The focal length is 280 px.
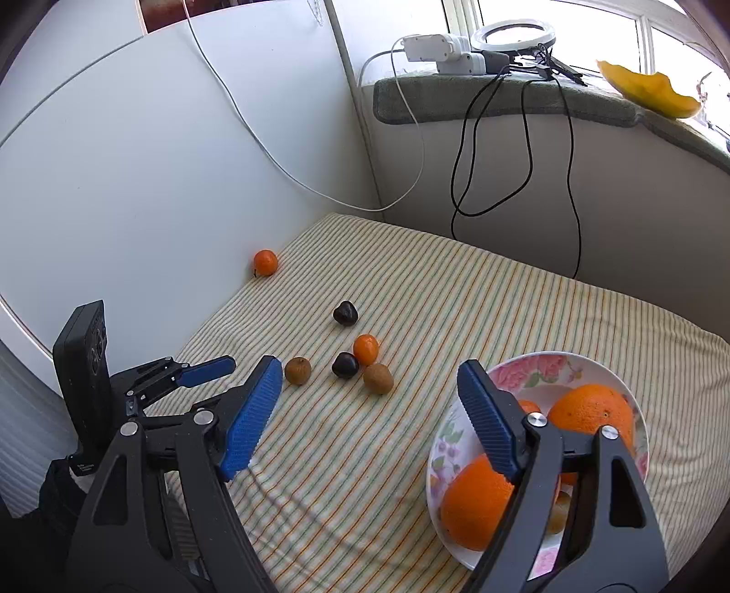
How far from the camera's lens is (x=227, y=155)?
0.309 m

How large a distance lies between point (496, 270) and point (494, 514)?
25.7 centimetres

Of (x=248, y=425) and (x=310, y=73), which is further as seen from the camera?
(x=310, y=73)

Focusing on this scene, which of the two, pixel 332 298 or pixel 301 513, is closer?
pixel 301 513

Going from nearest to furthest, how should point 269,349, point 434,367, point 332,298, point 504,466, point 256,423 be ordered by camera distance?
point 504,466 < point 256,423 < point 434,367 < point 269,349 < point 332,298

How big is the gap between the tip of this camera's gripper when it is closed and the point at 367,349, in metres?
0.126

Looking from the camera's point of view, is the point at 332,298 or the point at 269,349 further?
the point at 332,298

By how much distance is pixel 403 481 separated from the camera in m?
0.175

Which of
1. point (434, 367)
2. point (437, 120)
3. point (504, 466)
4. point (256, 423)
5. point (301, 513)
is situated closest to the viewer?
point (504, 466)

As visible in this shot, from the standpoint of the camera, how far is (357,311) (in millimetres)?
309

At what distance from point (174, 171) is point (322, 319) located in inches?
10.15

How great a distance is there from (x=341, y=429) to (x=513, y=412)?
0.177 m

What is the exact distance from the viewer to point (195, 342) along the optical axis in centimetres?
33.0

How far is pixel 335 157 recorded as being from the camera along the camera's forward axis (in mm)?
457

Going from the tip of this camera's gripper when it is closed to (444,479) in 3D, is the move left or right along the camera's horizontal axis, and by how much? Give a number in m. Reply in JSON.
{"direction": "right", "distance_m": 0.050}

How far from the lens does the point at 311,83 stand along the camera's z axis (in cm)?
35.9

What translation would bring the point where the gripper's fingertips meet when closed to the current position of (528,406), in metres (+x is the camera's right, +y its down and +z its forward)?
(0.112, 0.046, 0.032)

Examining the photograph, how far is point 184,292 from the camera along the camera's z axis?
319 millimetres

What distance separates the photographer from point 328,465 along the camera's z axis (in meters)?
0.196

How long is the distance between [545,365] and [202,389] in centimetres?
34.9

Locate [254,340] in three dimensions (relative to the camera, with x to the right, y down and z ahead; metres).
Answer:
(-0.133, 0.062, 0.309)

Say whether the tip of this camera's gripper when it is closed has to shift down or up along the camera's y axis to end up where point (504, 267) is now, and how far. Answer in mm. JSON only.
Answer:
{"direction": "up", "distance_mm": 60}

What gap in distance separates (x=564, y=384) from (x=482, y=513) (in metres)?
0.133

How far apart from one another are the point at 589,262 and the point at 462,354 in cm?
32.6

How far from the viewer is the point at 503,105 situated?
0.950 ft

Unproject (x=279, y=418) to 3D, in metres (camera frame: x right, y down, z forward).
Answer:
(-0.082, 0.123, 0.235)

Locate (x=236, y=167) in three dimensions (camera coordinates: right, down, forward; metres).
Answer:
(-0.177, -0.163, 0.325)
